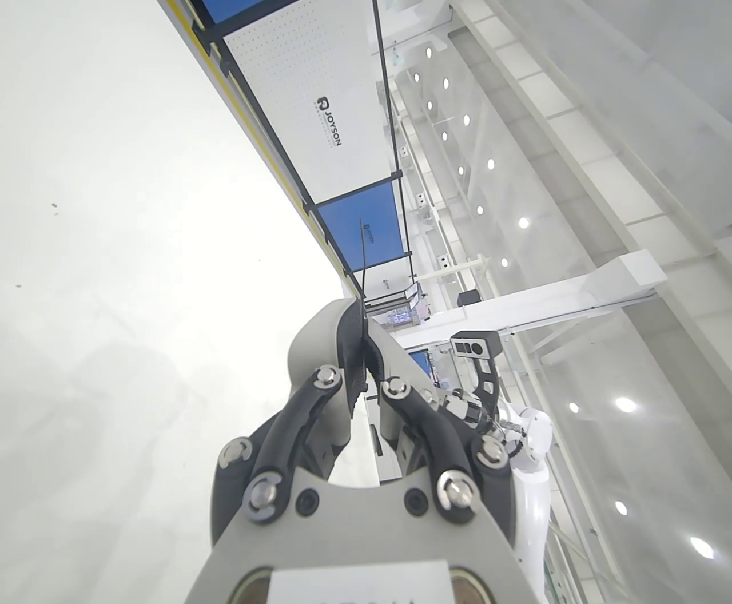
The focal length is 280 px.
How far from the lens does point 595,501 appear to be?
12.674ft

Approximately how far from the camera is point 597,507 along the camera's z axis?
3795 mm

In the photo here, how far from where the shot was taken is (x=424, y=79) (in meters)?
6.245

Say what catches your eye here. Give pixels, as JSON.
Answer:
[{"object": "tie", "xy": [365, 267]}]

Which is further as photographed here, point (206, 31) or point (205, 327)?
point (206, 31)

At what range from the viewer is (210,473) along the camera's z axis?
0.588 ft

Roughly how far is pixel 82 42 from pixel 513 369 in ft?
21.249

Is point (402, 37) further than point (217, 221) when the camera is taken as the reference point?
Yes

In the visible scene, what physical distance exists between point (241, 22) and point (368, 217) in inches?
72.34

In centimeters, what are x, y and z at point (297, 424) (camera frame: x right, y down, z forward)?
(-2.0, 3.3, 8.0)

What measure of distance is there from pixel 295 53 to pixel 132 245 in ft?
7.078

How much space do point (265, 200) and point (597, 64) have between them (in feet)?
18.982

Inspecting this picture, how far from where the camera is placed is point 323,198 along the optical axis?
2.641 metres

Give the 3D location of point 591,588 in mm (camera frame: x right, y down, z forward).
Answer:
(3653, 4273, 3768)

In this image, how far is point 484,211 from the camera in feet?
19.190

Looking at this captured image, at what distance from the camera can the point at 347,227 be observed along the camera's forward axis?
3091mm

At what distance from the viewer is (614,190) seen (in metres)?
3.500

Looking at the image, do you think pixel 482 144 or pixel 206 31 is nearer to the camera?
pixel 206 31
